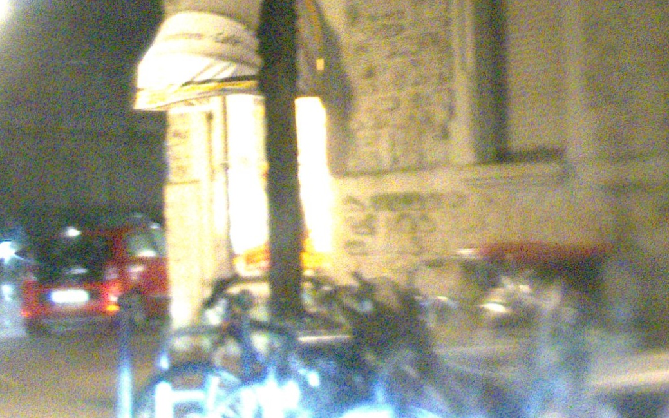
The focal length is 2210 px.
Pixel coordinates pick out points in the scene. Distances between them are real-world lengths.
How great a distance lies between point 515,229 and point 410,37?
217cm

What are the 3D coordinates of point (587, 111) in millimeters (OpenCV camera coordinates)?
(1921, -735, 16757)

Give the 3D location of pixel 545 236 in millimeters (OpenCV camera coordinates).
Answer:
(1647, 216, 17229)

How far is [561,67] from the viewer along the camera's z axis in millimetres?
17253

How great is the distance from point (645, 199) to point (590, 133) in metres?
0.79

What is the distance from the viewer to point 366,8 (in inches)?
756

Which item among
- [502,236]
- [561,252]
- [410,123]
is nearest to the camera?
[561,252]

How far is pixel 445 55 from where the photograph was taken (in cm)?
1833

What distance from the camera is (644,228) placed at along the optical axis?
1613 centimetres

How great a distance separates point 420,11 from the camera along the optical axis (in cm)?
1862

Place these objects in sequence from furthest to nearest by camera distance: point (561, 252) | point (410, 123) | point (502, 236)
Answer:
point (410, 123) > point (502, 236) > point (561, 252)

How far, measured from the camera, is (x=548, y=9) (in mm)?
17604

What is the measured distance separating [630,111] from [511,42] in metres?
1.86

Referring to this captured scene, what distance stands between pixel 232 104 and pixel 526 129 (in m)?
4.14

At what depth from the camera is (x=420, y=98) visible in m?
18.7

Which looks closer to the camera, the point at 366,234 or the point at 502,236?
the point at 502,236

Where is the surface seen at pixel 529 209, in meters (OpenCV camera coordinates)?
(1.53, 0.00, 17.31)

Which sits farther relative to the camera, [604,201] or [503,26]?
[503,26]

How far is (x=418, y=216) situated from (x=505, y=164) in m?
1.11

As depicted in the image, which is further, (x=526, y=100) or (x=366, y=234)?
(x=366, y=234)

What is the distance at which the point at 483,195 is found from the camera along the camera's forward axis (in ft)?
58.7

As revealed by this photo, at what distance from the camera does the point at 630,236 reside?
1622cm

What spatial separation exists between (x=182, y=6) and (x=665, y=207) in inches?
274
